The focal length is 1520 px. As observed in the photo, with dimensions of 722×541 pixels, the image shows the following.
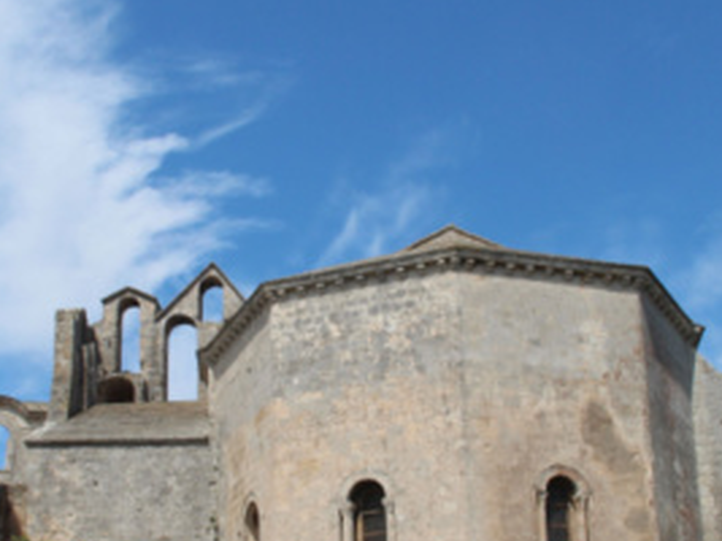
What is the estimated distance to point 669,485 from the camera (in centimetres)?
2478

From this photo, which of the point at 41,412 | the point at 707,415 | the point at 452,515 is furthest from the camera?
the point at 41,412

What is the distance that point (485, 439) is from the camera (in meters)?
23.3

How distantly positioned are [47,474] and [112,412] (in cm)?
273

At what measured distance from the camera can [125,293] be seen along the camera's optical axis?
37.8 m

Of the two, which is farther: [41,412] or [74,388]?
[41,412]

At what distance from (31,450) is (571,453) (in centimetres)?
995

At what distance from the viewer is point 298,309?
25126 millimetres

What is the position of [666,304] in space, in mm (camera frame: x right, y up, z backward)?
(5255, -597, -26325)

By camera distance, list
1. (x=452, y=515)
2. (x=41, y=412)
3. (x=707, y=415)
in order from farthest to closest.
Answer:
(x=41, y=412)
(x=707, y=415)
(x=452, y=515)

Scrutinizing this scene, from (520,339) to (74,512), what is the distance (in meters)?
8.68

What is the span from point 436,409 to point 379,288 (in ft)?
7.66

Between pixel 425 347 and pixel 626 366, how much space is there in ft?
11.0

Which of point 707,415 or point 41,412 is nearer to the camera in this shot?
point 707,415

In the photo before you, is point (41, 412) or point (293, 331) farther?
point (41, 412)

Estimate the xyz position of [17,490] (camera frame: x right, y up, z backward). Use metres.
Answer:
(-6.43, -4.13, -28.03)

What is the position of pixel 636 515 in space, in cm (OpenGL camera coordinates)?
(431, -383, -2369)

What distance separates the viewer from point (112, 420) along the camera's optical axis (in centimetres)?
2827

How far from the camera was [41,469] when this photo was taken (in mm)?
27002

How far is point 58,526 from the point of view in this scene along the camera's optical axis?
26.6 metres

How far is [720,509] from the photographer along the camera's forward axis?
86.6 ft

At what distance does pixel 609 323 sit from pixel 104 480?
9352mm

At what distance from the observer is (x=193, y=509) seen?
2682 cm
